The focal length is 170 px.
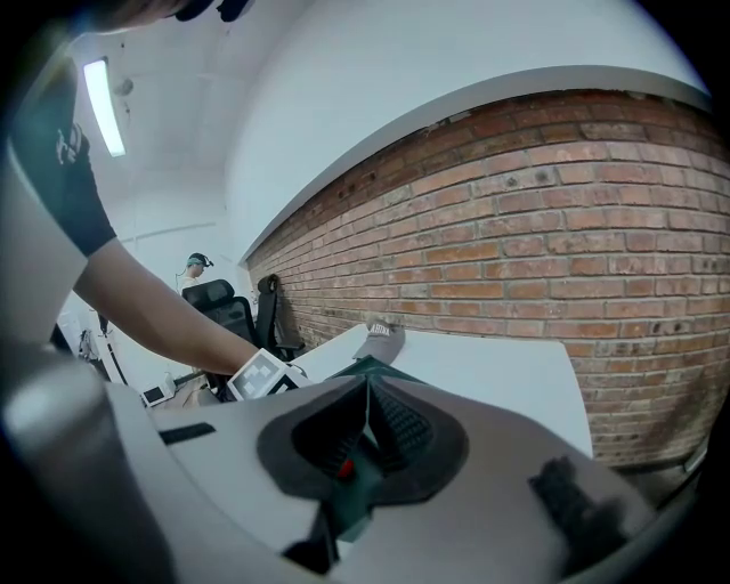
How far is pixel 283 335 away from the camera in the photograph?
188.1 centimetres

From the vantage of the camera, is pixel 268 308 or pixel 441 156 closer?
pixel 441 156

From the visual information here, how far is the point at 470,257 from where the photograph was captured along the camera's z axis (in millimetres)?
469

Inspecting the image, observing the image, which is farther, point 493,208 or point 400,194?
point 400,194

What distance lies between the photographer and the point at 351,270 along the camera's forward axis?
82.1 centimetres

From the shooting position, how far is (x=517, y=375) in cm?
29.9

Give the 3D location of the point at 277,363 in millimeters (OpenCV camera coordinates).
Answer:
(-101, 80, 172)

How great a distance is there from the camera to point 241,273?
2.344 metres

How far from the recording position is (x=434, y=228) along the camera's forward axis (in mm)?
522

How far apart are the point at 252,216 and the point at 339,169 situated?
110.7 centimetres

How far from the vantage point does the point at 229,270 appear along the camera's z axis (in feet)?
7.306

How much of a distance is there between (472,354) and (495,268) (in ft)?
0.835

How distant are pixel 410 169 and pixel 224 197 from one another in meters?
3.098

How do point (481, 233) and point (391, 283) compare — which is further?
point (391, 283)

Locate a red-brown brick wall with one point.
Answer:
(548, 228)

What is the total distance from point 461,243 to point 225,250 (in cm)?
303.9

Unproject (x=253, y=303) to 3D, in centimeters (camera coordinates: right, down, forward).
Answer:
(-175.9, 18.3, 236.5)

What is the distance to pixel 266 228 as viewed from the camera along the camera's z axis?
3.663 feet
